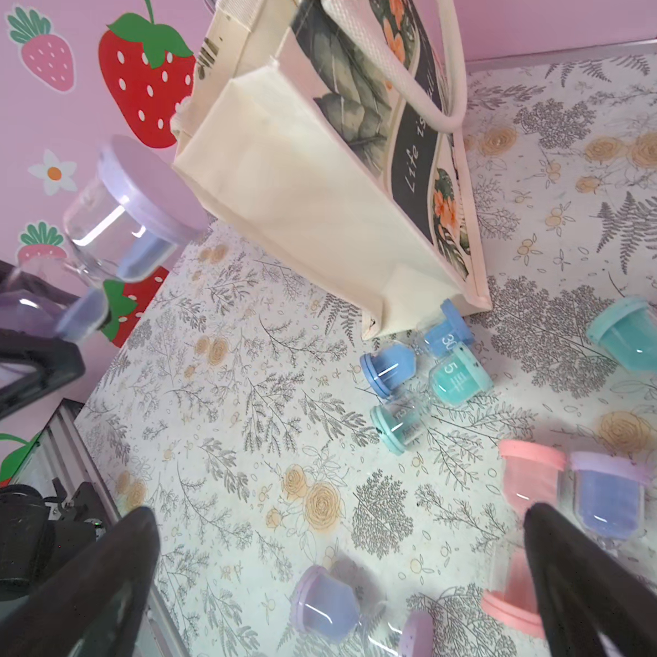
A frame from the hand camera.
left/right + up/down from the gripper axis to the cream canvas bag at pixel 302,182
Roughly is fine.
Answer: left by 0.03 meters, up by 0.05 meters
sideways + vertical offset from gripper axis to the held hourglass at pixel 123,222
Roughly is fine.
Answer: left by 0.07 meters, up by 0.06 meters
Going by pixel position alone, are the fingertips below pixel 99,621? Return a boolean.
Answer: false
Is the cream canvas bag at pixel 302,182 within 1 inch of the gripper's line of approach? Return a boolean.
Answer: false
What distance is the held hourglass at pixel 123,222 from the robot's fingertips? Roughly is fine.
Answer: 0.11 meters
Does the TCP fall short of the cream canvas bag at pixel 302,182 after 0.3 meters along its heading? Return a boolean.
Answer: false
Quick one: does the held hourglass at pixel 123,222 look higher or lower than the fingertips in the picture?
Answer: higher
